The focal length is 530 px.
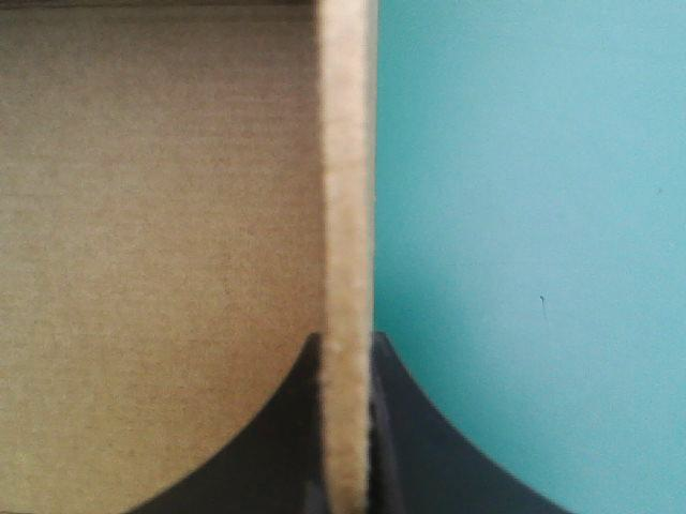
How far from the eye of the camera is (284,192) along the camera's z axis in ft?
0.53

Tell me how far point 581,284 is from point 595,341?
1.21 inches

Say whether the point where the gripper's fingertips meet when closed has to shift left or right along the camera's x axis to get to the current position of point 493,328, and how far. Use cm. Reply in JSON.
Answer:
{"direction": "right", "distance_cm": 8.3}

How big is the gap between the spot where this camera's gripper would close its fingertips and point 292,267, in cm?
5.1

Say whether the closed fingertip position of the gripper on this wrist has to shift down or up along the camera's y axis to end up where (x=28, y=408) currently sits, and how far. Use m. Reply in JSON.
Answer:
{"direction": "down", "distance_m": 0.029}

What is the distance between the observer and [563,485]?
26.3cm

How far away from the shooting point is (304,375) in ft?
0.32

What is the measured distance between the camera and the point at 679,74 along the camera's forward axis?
0.31 m

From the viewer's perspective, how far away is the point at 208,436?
0.18 meters

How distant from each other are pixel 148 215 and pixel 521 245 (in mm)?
213

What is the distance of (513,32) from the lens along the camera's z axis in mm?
351

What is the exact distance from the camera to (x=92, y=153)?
16.8 centimetres

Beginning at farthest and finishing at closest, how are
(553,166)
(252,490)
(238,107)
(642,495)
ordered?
(553,166) > (642,495) > (238,107) > (252,490)

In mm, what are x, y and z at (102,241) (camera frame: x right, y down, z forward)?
(-78, 3, 173)

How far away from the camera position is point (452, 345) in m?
0.30

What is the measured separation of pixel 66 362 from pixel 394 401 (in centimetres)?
13.7

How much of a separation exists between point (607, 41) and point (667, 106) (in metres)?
0.06

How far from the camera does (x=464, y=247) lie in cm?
31.3

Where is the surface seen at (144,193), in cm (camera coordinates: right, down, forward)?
(-6.3, -1.2, 16.8)

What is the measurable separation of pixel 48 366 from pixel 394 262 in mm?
193

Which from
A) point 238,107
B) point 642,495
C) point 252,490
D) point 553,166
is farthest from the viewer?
point 553,166

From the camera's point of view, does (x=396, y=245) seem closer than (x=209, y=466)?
No

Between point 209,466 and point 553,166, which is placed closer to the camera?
point 209,466

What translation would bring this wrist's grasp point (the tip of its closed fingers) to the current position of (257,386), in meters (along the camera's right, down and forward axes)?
(-0.029, 0.018, 0.052)

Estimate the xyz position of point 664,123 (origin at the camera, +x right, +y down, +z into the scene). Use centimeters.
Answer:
(18.5, -6.2, 30.7)

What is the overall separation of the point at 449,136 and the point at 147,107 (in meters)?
0.22
